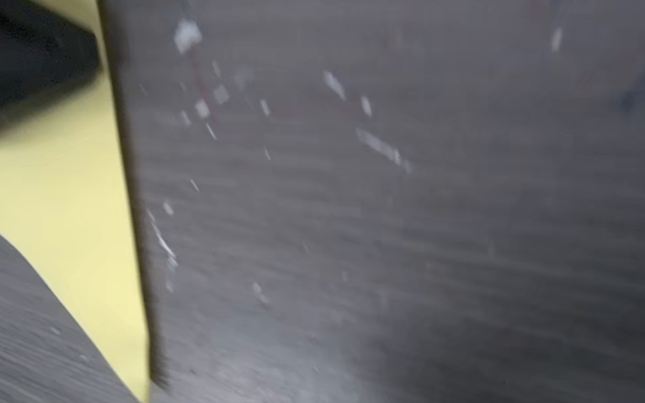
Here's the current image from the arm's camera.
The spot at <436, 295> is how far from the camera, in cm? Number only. 13.4
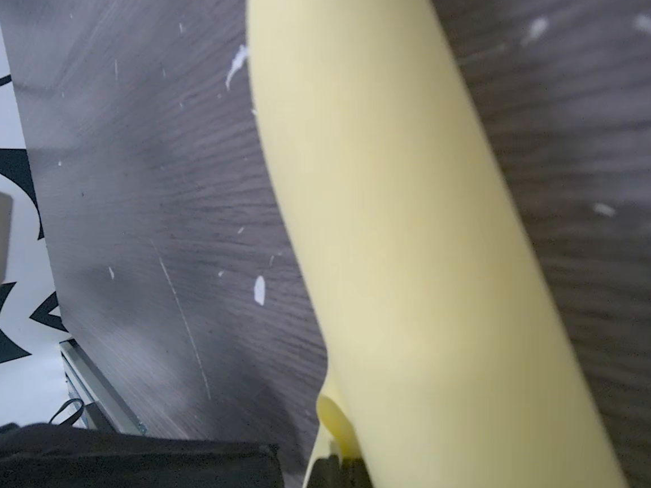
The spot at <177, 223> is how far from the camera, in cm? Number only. 16.0
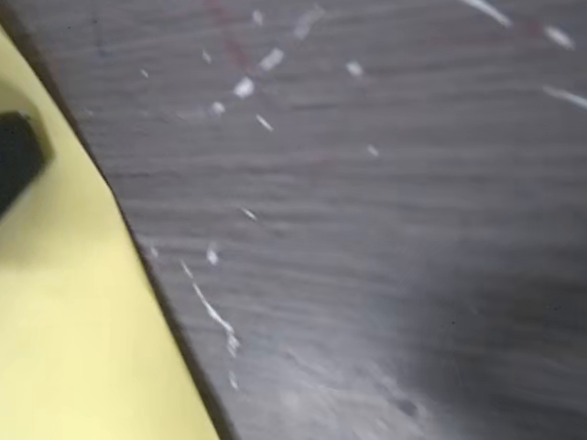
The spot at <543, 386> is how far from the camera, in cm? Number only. 11.8
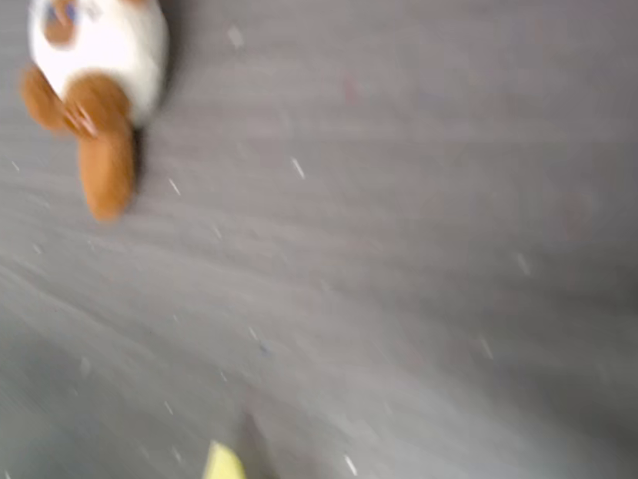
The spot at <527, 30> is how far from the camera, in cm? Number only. 12.8
